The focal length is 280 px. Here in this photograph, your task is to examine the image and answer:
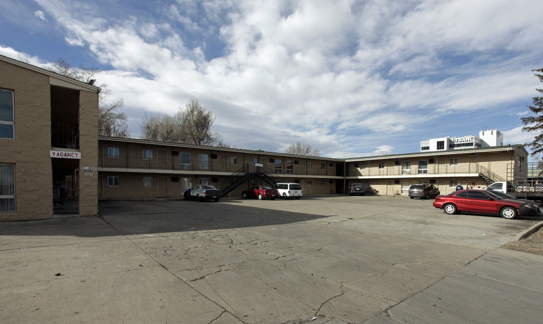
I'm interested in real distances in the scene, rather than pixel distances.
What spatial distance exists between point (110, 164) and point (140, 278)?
2186cm

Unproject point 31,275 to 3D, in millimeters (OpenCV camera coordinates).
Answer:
(-4027, 1897, 4672)

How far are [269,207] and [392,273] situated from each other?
13082 millimetres

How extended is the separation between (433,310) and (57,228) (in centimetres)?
1087

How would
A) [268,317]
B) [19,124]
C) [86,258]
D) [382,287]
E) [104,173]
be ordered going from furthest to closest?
[104,173] → [19,124] → [86,258] → [382,287] → [268,317]

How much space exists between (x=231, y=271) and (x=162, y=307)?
1.69 meters

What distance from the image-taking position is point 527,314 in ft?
12.4

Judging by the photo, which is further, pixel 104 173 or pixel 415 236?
pixel 104 173

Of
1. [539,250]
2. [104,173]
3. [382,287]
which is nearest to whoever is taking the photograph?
[382,287]

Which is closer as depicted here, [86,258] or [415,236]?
[86,258]

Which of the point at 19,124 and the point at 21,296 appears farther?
the point at 19,124

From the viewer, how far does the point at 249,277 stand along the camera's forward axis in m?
4.86

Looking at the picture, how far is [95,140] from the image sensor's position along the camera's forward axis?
42.5 ft

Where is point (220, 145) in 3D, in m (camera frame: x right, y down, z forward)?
(-7.61, -2.46, 41.72)

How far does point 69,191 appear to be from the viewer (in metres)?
27.8

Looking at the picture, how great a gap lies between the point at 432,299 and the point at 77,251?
707 cm

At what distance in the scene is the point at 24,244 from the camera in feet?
22.6

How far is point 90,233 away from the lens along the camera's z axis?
28.0ft

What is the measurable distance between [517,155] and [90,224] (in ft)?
118

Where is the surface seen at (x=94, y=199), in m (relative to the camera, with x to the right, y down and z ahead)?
(-8.13, 1.72, 12.78)

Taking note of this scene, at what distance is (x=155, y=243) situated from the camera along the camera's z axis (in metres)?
7.29

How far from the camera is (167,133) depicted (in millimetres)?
39406

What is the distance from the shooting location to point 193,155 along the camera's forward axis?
93.5ft
